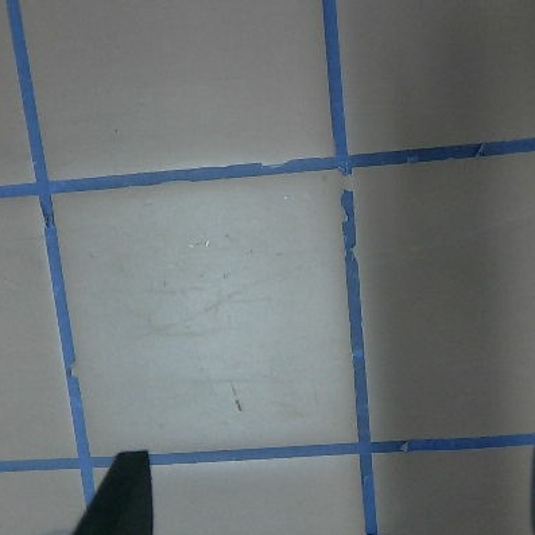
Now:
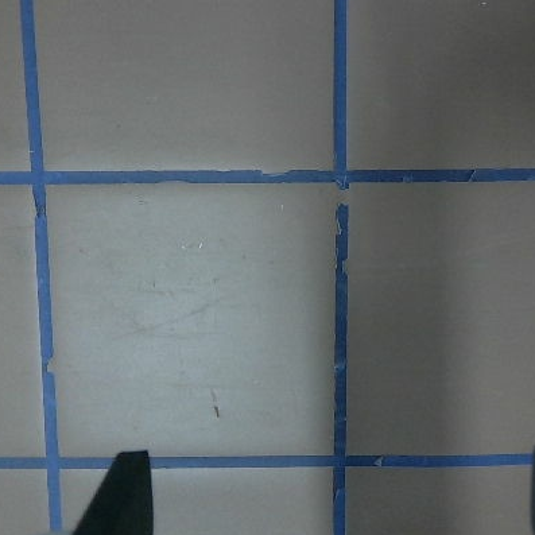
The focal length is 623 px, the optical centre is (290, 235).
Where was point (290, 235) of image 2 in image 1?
[296, 225]
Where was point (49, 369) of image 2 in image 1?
[72, 373]
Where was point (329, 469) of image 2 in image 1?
[355, 457]
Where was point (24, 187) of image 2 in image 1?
[32, 199]
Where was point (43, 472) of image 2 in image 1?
[77, 472]
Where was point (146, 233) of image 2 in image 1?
[153, 235]
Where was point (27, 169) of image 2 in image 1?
[32, 180]
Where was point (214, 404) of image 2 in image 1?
[235, 398]
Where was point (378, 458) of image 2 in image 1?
[403, 444]
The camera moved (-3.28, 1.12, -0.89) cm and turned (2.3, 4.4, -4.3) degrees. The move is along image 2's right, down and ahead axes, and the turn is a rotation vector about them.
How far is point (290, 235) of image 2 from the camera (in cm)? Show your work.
Same point in image 1: (296, 225)
Lens distortion: small
Without the rotation = (296, 225) rotated by (-2.3, -4.4, 4.3) degrees = (248, 249)
Disparity in x = 248 - 290 = -42 px
Pixels from centre = 248 - 290 = -42 px
Depth = (focal length · move right - pixels from centre · move ahead) / disparity = (623 · (-3.28) - (-42) · (-0.89)) / (-42) = (-2043.44 - 37.38) / (-42) = -2080.82 / (-42) = 49.5 cm
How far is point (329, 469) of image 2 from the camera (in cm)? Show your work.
Same point in image 1: (355, 457)
Lens distortion: small
Without the rotation = (355, 457) rotated by (-2.3, -4.4, 4.3) degrees = (290, 487)
Disparity in x = 290 - 329 = -39 px
Pixels from centre = 290 - 290 = 0 px
Depth = (focal length · move right - pixels from centre · move ahead) / disparity = (623 · (-3.28) - 0 · (-0.89)) / (-39) = (-2043.44 - 0) / (-39) = -2043.44 / (-39) = 52.4 cm
